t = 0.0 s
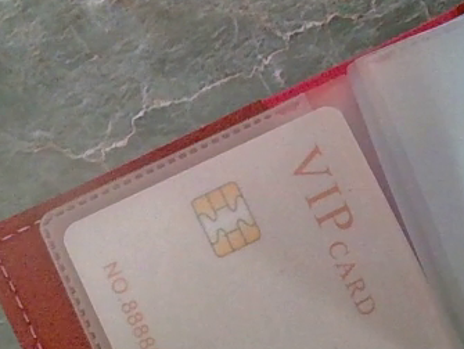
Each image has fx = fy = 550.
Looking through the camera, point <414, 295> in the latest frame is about 10 cm away.
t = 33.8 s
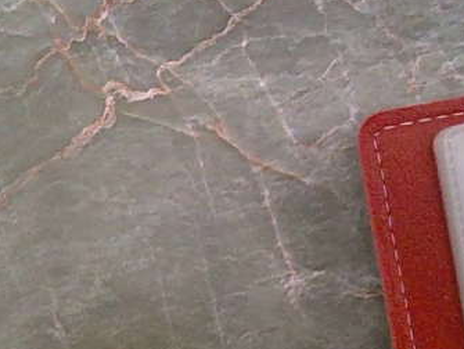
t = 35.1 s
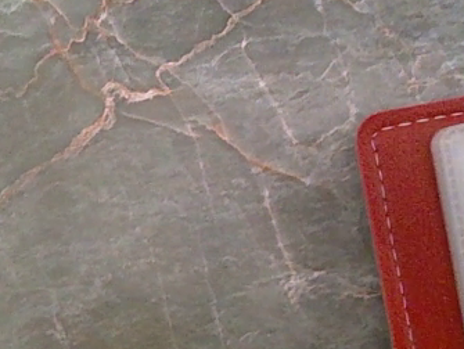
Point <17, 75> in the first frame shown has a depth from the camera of 11 cm.
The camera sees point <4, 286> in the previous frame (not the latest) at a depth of 12 cm.
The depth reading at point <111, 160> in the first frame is 11 cm.
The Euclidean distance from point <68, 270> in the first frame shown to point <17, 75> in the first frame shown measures 4 cm.
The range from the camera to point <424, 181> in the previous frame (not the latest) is 10 cm.
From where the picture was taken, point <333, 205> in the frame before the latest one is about 11 cm away.
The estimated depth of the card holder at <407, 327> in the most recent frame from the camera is 10 cm.
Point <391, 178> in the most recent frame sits 10 cm from the camera.
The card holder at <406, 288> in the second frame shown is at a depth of 10 cm.
